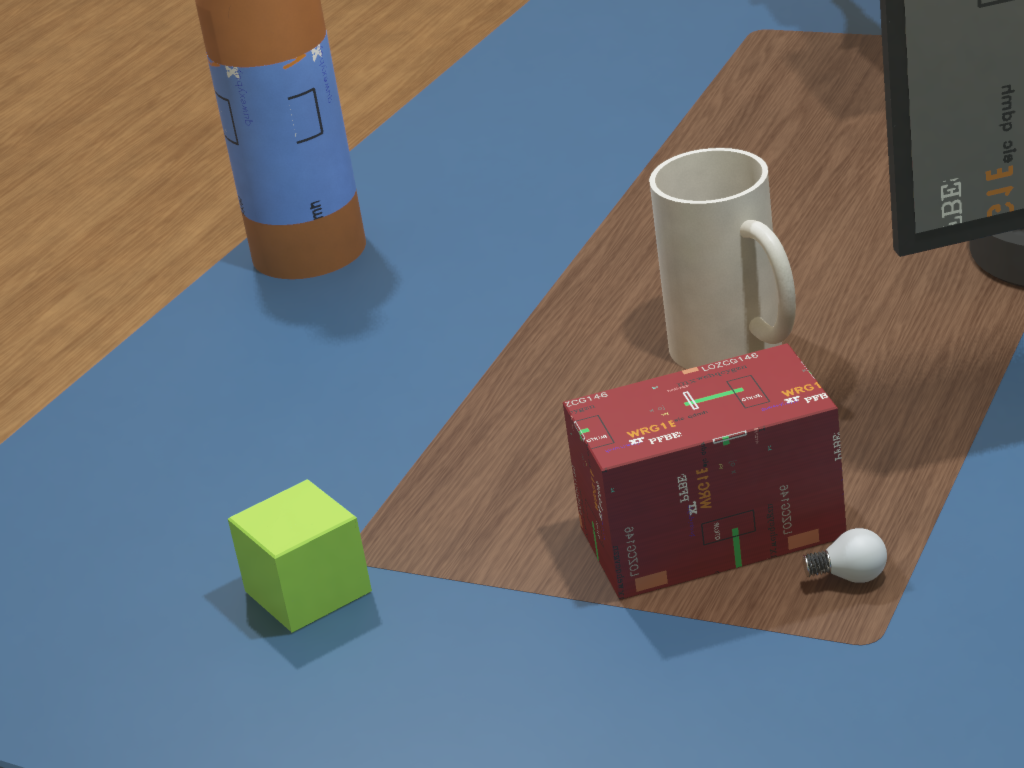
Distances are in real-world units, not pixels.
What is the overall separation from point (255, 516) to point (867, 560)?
0.310 meters

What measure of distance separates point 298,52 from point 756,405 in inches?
16.82

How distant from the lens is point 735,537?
1177 mm

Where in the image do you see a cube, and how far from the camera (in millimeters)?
(300, 555), 1174 millimeters

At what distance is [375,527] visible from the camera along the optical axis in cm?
126.1

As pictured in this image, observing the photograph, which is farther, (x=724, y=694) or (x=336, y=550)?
(x=336, y=550)

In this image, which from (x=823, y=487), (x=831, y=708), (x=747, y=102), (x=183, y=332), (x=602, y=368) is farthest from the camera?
(x=747, y=102)

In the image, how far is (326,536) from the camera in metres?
1.180

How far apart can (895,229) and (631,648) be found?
0.243 meters

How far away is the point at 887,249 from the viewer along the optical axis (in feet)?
4.725

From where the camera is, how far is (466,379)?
1378 mm

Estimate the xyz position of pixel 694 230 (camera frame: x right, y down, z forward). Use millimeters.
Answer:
(101, -85, 1297)

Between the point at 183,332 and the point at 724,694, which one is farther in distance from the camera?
the point at 183,332

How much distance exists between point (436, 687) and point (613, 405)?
16.8 centimetres

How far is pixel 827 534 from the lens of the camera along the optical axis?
1191 millimetres

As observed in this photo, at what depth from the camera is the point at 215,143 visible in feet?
12.911

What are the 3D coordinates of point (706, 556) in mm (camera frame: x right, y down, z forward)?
(98, 87, 1178)

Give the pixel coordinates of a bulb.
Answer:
[850, 557]

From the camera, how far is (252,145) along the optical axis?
146.3cm
